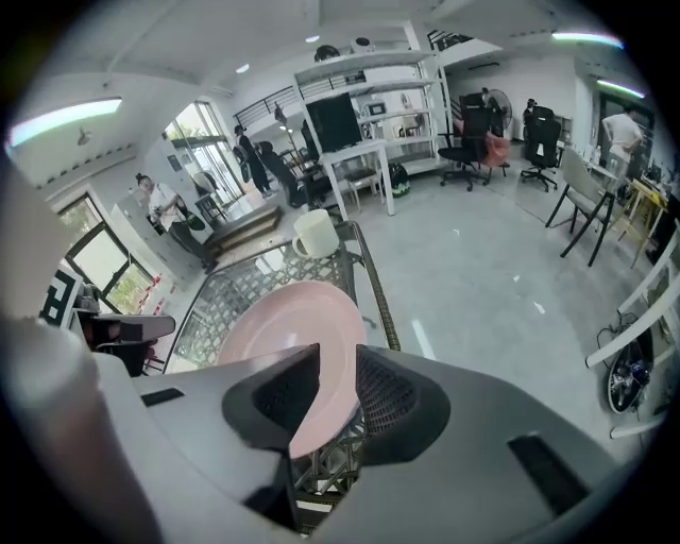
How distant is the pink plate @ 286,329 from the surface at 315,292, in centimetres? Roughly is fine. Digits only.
8
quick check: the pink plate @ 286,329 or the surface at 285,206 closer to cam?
pink plate @ 286,329
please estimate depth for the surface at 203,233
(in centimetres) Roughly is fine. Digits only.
268
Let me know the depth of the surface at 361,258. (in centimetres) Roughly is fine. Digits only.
35
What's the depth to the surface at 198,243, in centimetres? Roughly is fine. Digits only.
198
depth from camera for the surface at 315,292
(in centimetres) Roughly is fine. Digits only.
27
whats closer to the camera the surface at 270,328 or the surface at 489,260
surface at 270,328
